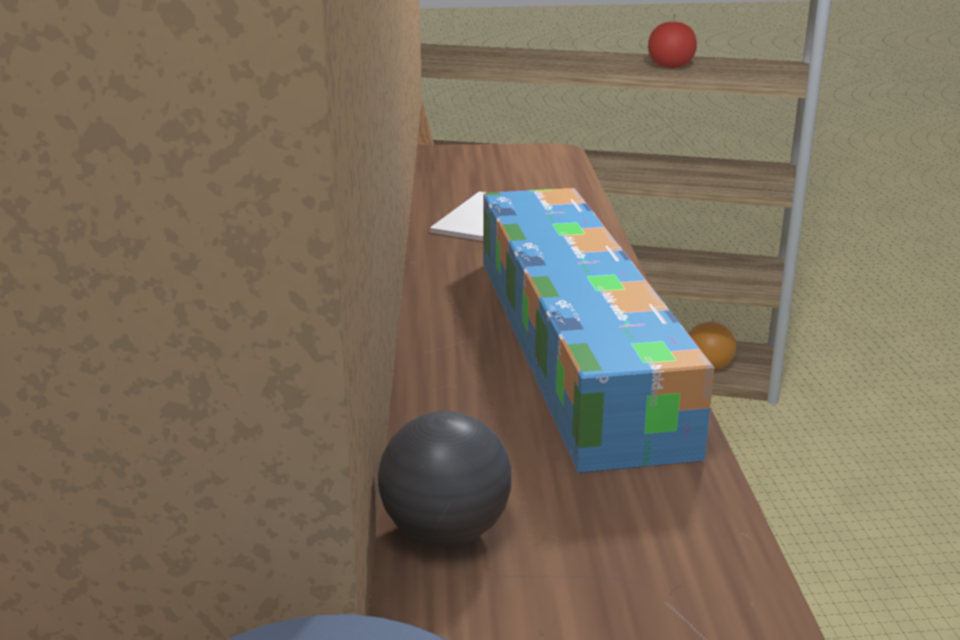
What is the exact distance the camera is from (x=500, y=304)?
0.490 meters

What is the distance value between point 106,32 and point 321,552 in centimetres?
12.7

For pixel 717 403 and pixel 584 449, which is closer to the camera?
pixel 584 449

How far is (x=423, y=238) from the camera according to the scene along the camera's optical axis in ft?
1.852

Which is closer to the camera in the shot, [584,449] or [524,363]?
[584,449]

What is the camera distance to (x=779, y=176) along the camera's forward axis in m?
1.625

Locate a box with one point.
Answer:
(595, 335)

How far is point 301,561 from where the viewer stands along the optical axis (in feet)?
0.870

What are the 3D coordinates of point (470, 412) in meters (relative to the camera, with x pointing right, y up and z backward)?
(-0.003, -0.034, -0.404)

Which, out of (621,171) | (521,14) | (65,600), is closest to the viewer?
(65,600)

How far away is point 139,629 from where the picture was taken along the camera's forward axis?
273mm

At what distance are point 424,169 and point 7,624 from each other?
0.440 metres

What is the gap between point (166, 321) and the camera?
237 millimetres

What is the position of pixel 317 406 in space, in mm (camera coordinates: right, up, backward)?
(-36, -19, -247)

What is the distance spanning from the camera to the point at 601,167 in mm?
1665

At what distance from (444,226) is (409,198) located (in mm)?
34

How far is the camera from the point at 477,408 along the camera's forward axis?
1.333ft

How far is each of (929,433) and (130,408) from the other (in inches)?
60.13
